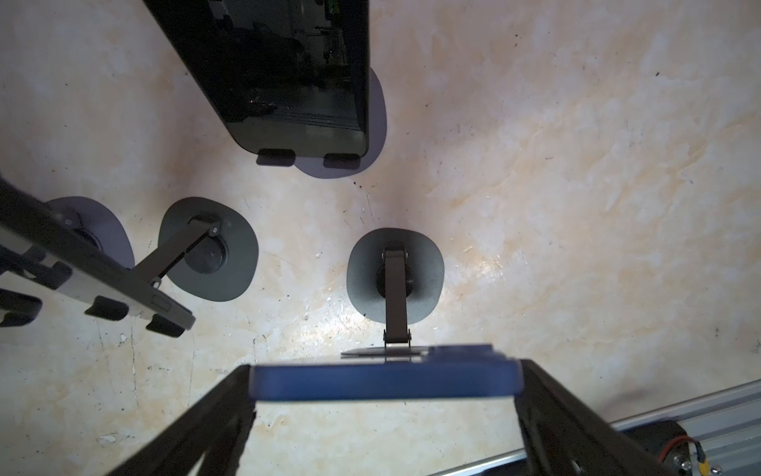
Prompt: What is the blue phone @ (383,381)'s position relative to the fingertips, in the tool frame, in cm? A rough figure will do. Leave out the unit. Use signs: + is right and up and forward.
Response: [+0, +3, -2]

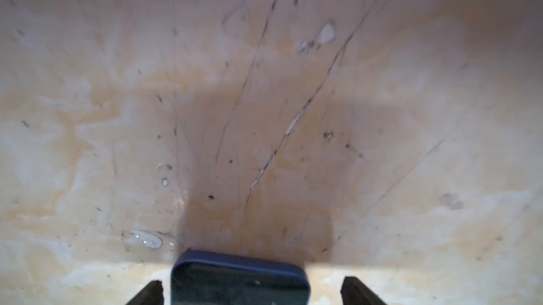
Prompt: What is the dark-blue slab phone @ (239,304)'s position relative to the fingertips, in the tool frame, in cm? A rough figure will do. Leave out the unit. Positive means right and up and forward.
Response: [-1, -2, +1]

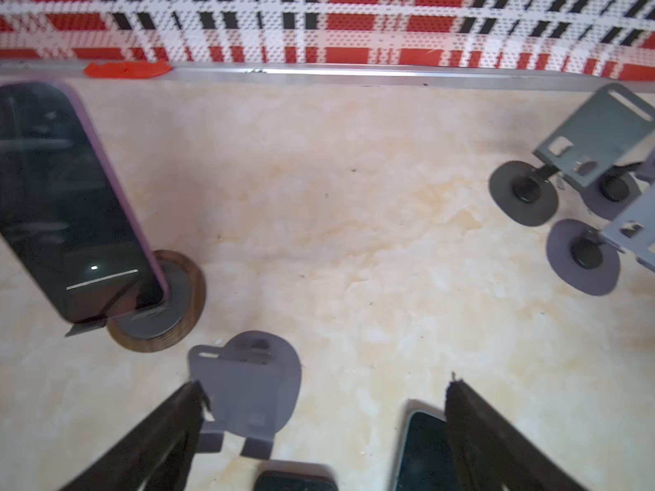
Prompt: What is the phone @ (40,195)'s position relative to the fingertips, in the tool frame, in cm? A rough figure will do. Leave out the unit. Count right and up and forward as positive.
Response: [-17, +3, +10]

